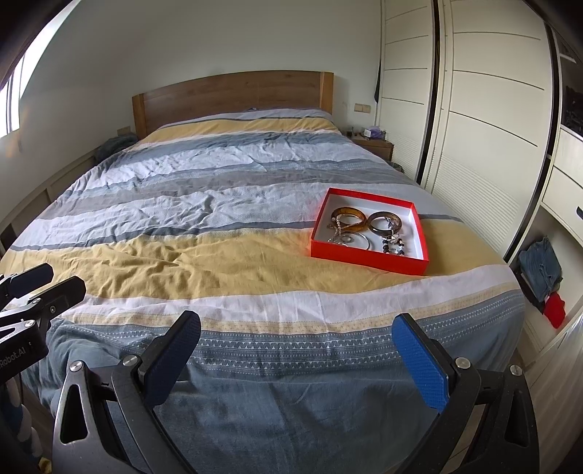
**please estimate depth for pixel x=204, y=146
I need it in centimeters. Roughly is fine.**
105

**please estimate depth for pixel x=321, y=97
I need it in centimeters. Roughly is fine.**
166

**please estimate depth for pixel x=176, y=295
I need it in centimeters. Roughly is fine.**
30

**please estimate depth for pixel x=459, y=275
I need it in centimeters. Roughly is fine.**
33

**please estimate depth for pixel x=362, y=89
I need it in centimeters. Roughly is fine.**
170

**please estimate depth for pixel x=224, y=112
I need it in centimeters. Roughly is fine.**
162

